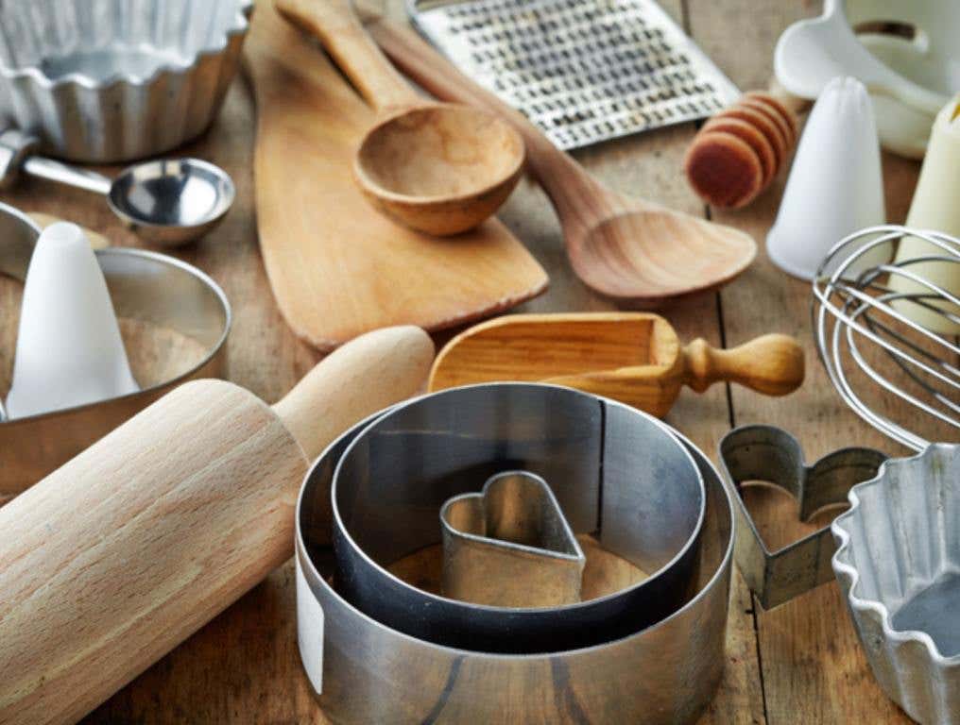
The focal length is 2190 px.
To fit around the metal baking ring located at (544, 443), the fingers should spread 8.4 cm.
Straight-line distance, the metal baking ring located at (544, 443) to the wooden spoon located at (590, 207): 17.9 cm.
